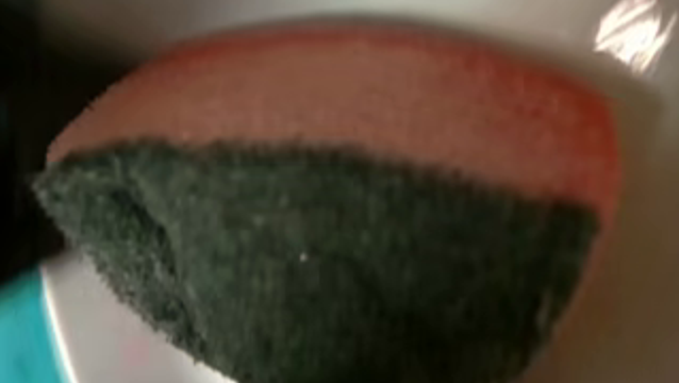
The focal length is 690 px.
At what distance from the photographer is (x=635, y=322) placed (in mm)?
78

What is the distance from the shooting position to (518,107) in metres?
0.07

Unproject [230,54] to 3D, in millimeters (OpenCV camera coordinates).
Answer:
(-13, -17, 84)

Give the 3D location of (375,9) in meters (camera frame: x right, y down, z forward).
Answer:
(0.004, -0.021, 0.078)

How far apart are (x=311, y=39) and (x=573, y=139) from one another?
0.104 ft

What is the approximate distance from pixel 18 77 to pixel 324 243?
0.05 metres

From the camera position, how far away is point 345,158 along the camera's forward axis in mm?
71

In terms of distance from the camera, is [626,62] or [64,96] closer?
[626,62]

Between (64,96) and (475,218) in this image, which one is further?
(64,96)

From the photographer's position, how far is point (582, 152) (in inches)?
2.75

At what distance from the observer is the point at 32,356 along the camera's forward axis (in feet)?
0.48

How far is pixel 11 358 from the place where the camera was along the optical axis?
15.1cm

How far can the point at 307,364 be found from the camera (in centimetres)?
7.1

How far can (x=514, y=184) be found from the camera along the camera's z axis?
0.224 ft

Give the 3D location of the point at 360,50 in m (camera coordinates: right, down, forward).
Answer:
(0.002, -0.016, 0.078)

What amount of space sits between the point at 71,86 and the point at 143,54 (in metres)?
0.01

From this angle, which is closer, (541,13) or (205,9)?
(541,13)

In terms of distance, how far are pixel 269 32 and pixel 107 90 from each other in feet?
0.08

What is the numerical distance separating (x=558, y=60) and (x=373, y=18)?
2.1 centimetres

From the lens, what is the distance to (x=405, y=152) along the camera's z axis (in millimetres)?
70
